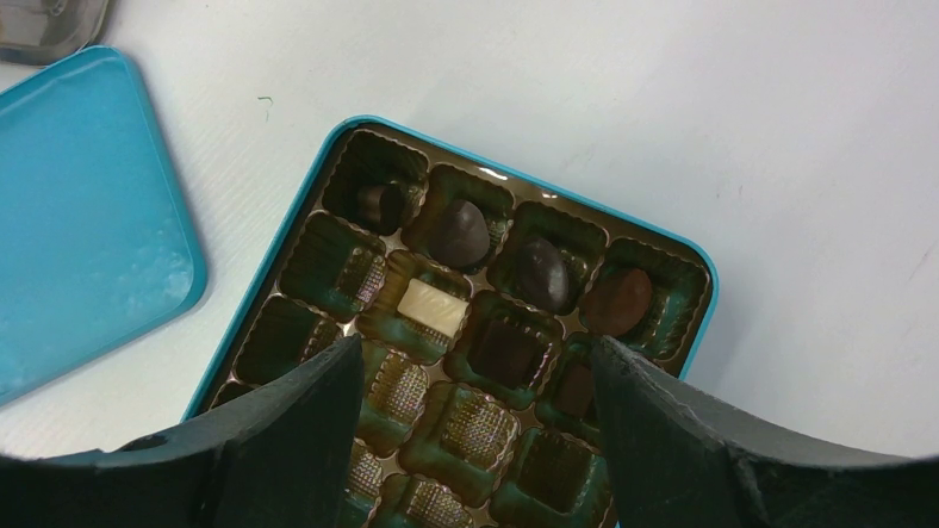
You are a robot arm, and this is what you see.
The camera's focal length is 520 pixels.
From fingertips to the teal lid, what's the distance?
a: 27.9 cm
b: 18.9 cm
a
Is my end effector aligned on the chocolate at (460, 237) inside 2 cm?
a: Yes
b: No
b
How far back from the lens is the chocolate at (460, 237)?
a: 4.8 cm
b: 8.1 cm
c: 23.1 cm
d: 13.7 cm
c
